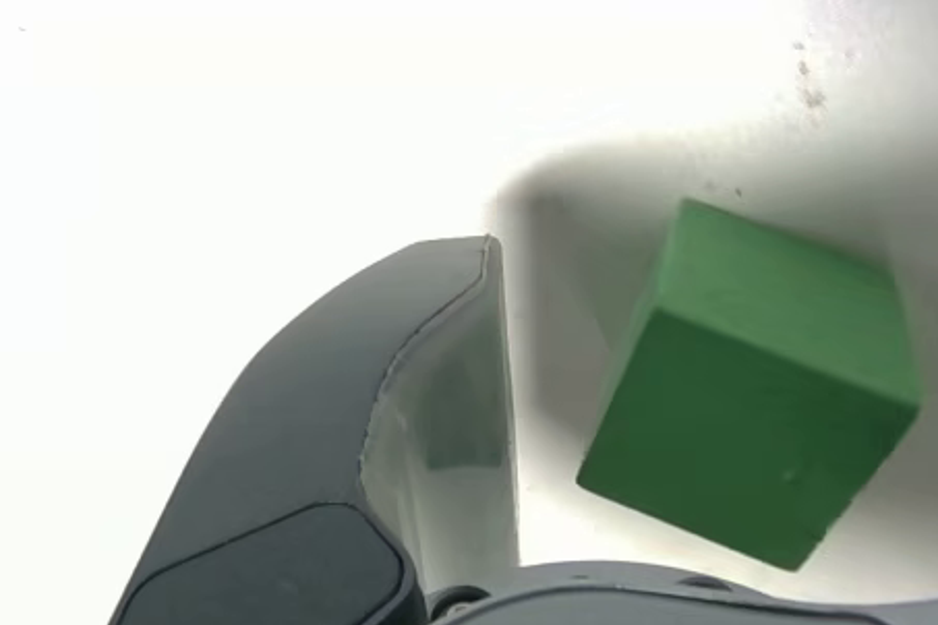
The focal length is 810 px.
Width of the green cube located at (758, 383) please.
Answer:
A grasp on the green cube located at (758, 383) requires a jaw opening of about 1.6in.
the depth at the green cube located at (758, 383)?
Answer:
Judging by eye, the green cube located at (758, 383) is 4.6in from the camera.
